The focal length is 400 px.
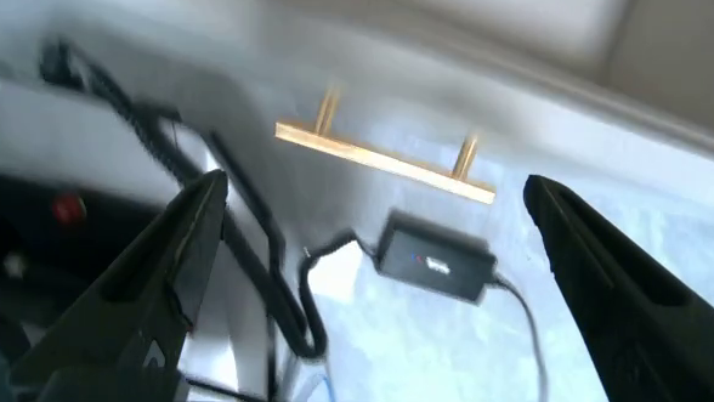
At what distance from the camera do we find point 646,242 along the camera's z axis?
30.59 inches

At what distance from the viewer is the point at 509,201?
72.3 centimetres

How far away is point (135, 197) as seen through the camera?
431 millimetres

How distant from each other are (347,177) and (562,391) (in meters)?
0.65

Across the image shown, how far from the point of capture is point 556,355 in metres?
0.82

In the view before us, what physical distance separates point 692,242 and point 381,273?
1.974 ft

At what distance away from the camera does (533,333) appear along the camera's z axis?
80.2 centimetres

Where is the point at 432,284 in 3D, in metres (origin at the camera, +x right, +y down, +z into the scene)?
(0.139, 0.155, 0.740)

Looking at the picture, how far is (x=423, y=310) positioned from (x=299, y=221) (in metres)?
0.29

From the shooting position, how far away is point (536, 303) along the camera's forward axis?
78.3 centimetres

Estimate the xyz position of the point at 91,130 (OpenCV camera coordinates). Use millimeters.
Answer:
(-278, -74, 406)

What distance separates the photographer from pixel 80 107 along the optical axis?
39.8cm

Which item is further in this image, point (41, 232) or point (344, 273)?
point (344, 273)

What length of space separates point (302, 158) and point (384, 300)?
0.31m

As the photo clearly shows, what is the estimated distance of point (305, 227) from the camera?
718 millimetres

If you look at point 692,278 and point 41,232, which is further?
point 692,278

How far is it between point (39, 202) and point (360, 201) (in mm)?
454

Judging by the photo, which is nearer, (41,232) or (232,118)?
(41,232)

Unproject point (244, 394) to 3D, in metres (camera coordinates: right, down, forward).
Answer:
(-0.135, 0.232, 0.475)

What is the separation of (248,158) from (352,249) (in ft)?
0.81

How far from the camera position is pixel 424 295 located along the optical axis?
76.3 cm
